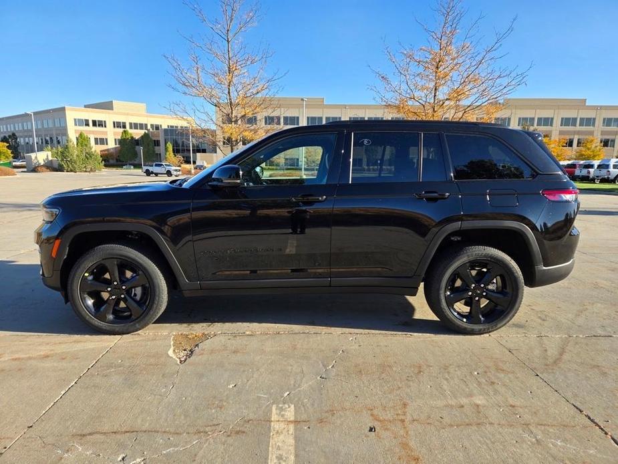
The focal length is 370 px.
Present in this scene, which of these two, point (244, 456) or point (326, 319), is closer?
point (244, 456)

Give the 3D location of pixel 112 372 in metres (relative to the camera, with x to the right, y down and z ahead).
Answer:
(-1.54, 1.09, 2.93)

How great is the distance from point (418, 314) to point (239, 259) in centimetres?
206

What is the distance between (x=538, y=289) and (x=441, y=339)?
2.24 meters

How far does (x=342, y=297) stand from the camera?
4.61 meters

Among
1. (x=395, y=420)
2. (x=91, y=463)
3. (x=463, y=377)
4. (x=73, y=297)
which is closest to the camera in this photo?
(x=91, y=463)

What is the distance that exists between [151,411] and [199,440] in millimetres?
471

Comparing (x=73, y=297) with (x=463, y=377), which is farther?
(x=73, y=297)

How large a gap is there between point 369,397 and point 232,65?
9.10 metres

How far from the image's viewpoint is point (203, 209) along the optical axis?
3283 mm

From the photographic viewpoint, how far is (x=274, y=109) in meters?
11.7

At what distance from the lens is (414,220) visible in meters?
3.35

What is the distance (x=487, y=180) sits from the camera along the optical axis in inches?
134

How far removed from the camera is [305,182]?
134 inches

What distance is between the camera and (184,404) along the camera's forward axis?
2551mm

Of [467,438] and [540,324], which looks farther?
[540,324]

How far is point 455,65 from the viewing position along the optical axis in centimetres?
1033

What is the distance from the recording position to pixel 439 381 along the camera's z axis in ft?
9.25

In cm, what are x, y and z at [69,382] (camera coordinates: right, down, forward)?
(-180, 112, 280)

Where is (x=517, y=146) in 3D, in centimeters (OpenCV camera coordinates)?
(194, -79, 348)

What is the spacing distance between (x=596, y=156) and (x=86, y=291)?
68.1m

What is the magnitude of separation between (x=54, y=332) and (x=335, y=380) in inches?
110

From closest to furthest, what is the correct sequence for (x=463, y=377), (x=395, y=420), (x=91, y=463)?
(x=91, y=463) < (x=395, y=420) < (x=463, y=377)
